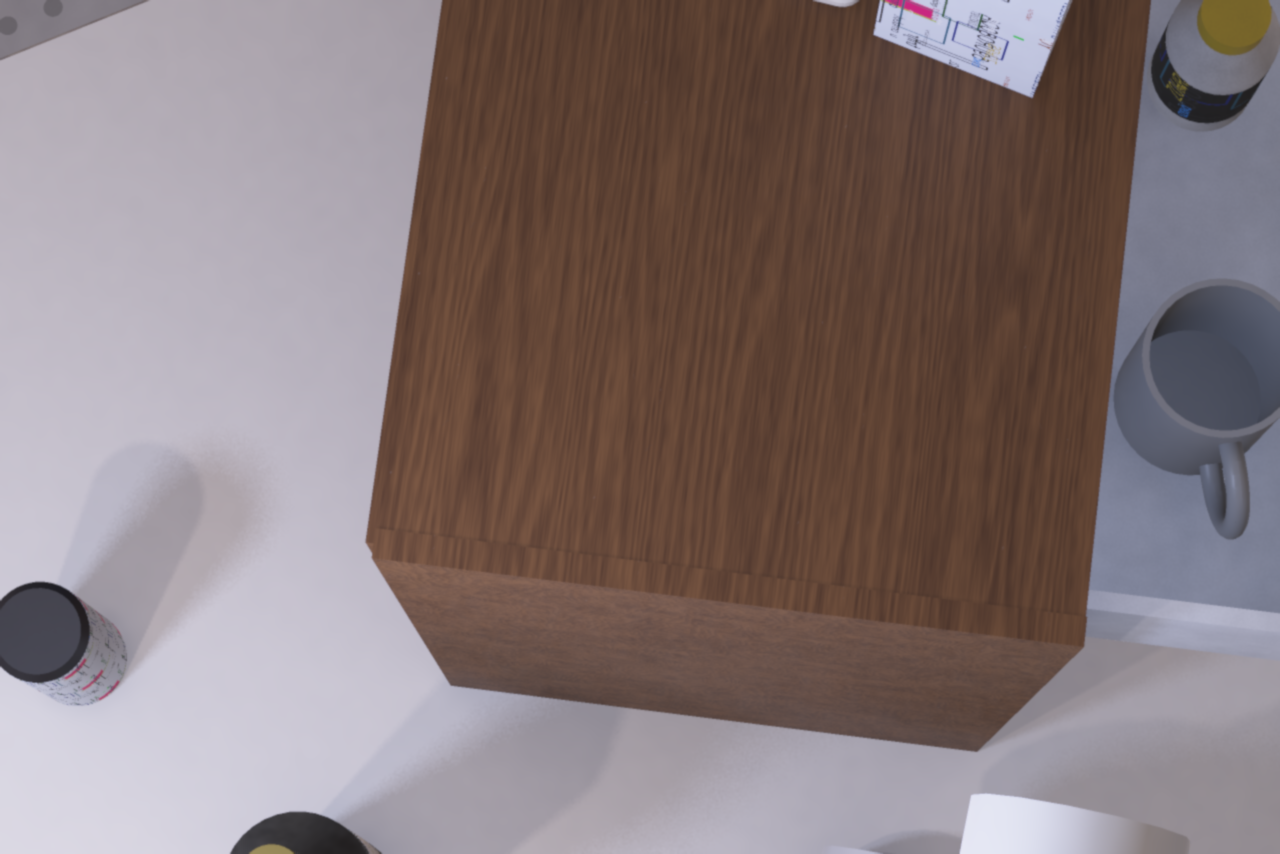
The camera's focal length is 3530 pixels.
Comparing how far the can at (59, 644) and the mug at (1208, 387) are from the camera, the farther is the can.
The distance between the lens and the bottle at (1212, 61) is 1.52 m.
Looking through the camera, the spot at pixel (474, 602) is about 1.56 m away.
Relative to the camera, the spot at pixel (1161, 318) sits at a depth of 1.51 m.
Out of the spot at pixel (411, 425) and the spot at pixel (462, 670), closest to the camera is the spot at pixel (411, 425).
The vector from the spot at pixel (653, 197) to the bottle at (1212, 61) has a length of 0.25 m.
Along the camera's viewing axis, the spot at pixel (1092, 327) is 1.46 m out.
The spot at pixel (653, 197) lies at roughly 1.47 m from the camera.
